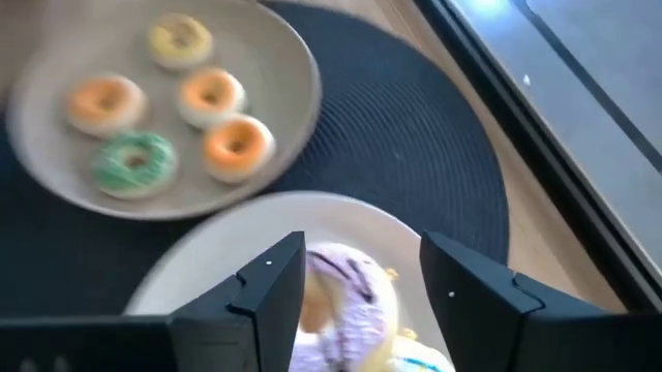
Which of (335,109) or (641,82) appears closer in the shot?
(335,109)

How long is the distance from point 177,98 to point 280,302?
0.21 metres

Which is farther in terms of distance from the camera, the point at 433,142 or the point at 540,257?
the point at 433,142

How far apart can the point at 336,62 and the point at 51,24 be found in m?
0.25

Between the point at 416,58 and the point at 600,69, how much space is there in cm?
160.9

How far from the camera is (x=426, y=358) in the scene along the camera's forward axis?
0.547 feet

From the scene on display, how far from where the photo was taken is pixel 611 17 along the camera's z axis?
5.294ft

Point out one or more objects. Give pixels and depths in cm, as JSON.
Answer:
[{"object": "purple-iced donut", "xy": [347, 300], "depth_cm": 15.6}]

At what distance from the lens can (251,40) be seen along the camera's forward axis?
0.28m

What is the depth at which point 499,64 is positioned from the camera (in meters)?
0.29

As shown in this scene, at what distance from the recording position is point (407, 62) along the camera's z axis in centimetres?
29.8

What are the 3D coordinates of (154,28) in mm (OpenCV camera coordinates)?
(-143, -124, 260)

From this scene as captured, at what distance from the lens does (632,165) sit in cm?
110.8

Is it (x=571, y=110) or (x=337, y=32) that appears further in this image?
(x=571, y=110)

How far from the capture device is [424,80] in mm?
290

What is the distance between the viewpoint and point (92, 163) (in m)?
0.22

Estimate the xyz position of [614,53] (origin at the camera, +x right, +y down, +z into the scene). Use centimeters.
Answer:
(124.7, -60.1, 149.3)

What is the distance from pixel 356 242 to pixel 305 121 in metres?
0.09
